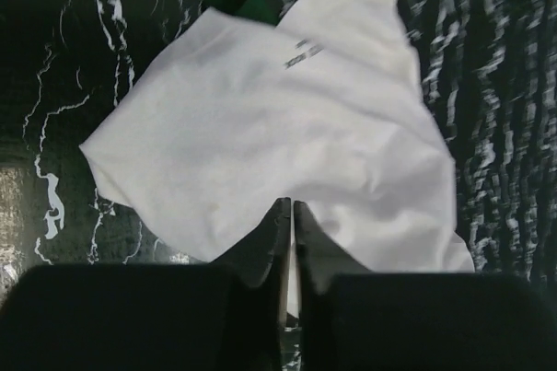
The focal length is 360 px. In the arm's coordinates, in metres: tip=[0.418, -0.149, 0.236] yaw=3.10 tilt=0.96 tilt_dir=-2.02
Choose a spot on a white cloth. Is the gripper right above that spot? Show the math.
White cloth: pixel (250, 114)
Going straight down, the gripper lands at: (186, 179)
Gap right in the image ≈ 0.053 m
Gap up in the image ≈ 0.059 m
Image right, in the arm's axes = (cos(yaw), sin(yaw)) = (cos(3.10), sin(3.10)) = (-0.999, 0.042)
Image up, in the arm's axes = (-sin(yaw), cos(yaw)) = (-0.042, -0.999)
Move = gap right × image right + gap up × image up = 0.053 × (-0.999, 0.042) + 0.059 × (-0.042, -0.999) = (-0.055, -0.057) m
Goal = tip + move = (0.418, -0.149) + (-0.055, -0.057) = (0.363, -0.206) m
Distance to move = √((-0.055)² + (-0.057)²) = 0.079 m
Lined up (within 0.02 m)? 0.079 ≥ 0.02, so no
